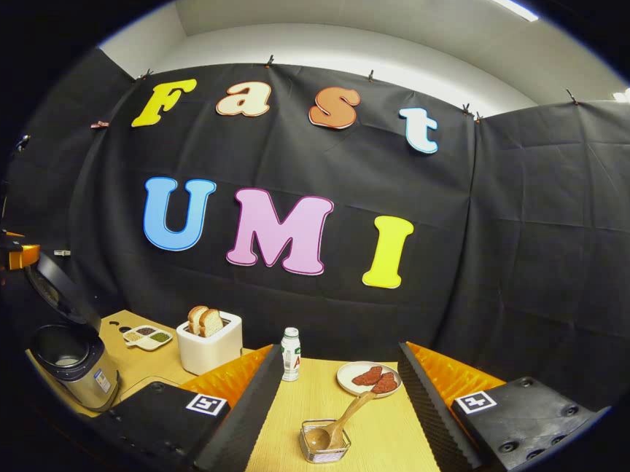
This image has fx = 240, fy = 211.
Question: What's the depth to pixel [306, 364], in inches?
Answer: 26.0 in

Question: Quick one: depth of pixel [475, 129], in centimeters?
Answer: 95.0 cm

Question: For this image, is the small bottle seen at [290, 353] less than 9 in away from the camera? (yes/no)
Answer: no

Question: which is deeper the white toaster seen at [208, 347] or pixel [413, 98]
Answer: pixel [413, 98]

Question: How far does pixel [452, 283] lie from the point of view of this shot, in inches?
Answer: 35.0 in

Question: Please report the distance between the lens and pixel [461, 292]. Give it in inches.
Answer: 33.2 in

